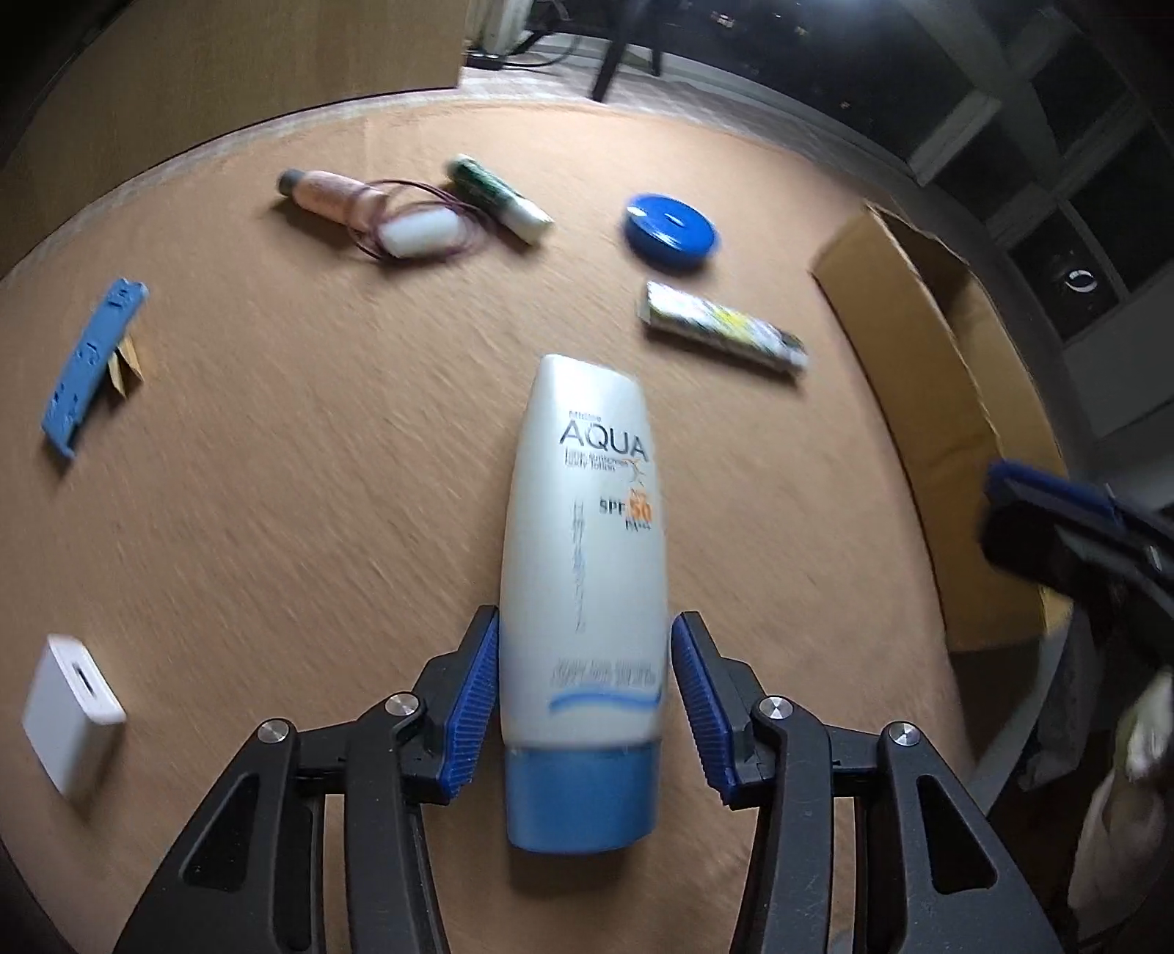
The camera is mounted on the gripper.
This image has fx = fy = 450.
Check whether the white sunscreen bottle at x=584, y=529 measures more than 5.9 centimeters from side to side. Return a boolean.
Answer:
False
Along the viewing direction, how far away is the white sunscreen bottle at x=584, y=529?
Answer:
The camera is 10.6 centimeters from the white sunscreen bottle at x=584, y=529.
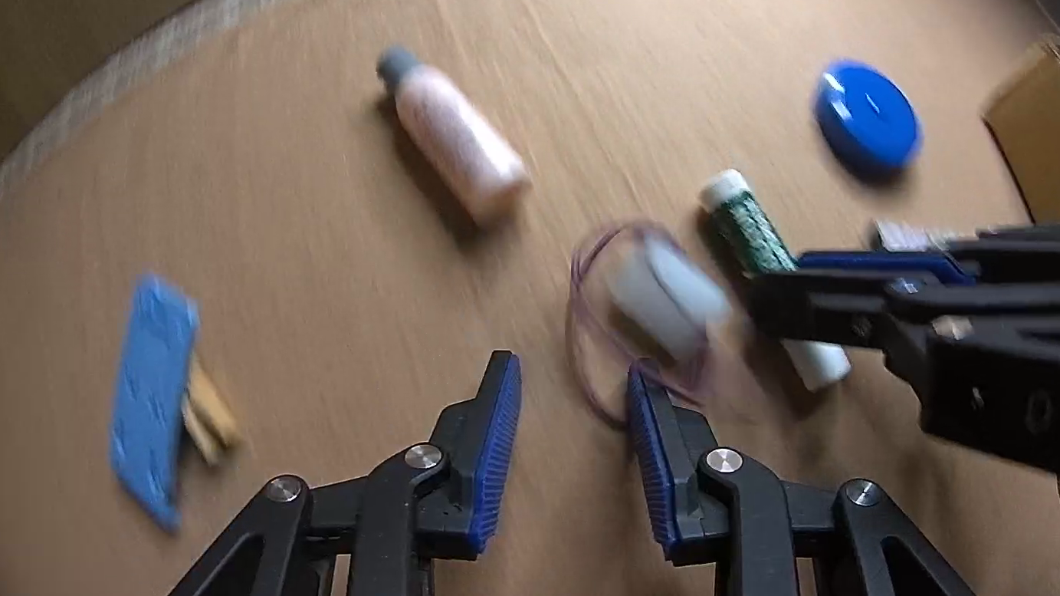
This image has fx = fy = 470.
Along the viewing direction, how far away is the tube at x=748, y=232?
Answer:
The camera is 12.4 centimeters from the tube at x=748, y=232.
